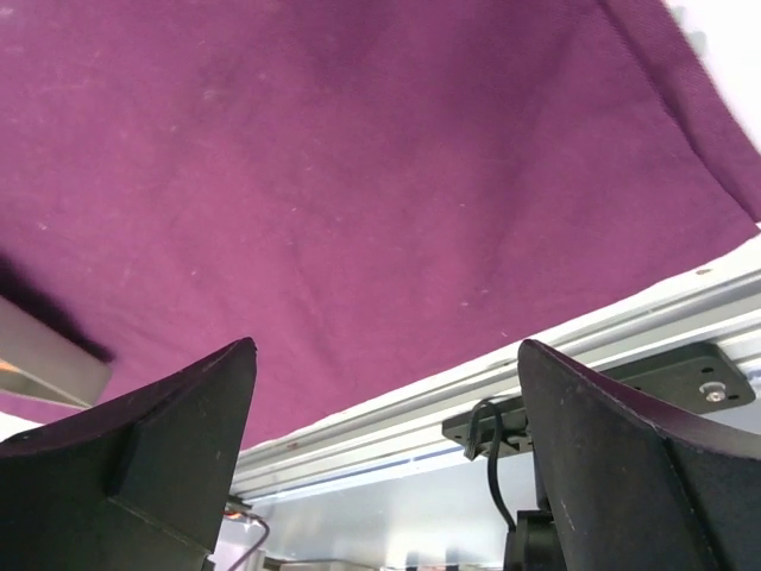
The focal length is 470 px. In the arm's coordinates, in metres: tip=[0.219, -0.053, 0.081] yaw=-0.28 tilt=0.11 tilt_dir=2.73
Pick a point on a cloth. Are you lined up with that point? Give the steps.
Cloth: pixel (384, 189)
Where the gripper would land: (406, 204)
Offset right in the image ≈ -0.009 m
Offset up in the image ≈ 0.008 m
Image right, in the arm's axes = (cos(yaw), sin(yaw)) = (cos(-0.28), sin(-0.28)) = (0.961, -0.276)
Image up, in the arm's axes = (-sin(yaw), cos(yaw)) = (0.276, 0.961)
Move = offset right × image right + offset up × image up = -0.009 × (0.961, -0.276) + 0.008 × (0.276, 0.961) = (-0.006, 0.010) m
New position = tip + move = (0.219, -0.053) + (-0.006, 0.010) = (0.213, -0.043) m
Distance to move = √((-0.006)² + 0.010²) = 0.012 m
Lined up (within 0.02 m)? 0.012 < 0.02, so yes
